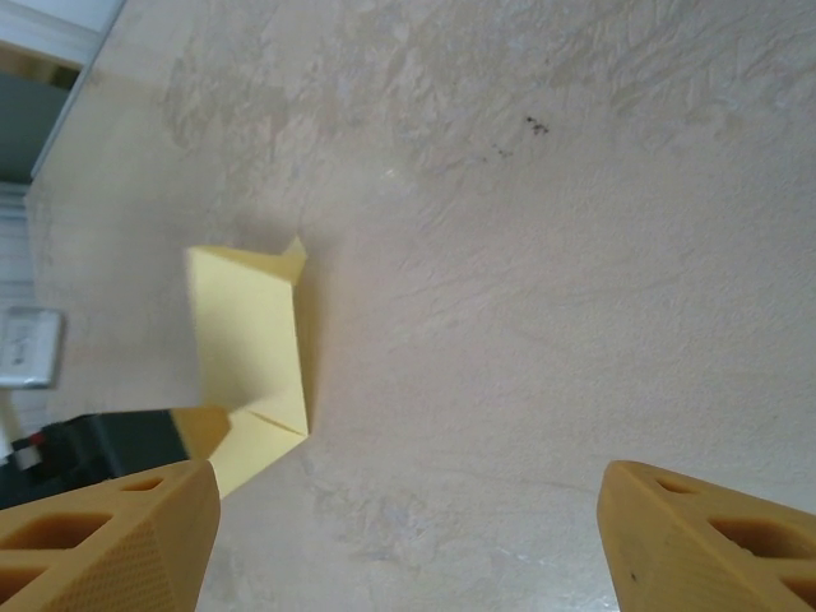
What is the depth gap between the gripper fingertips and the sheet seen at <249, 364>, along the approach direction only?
Approx. 0.187 m.

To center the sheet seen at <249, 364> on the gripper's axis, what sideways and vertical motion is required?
0.098 m to the left, 0.099 m down.

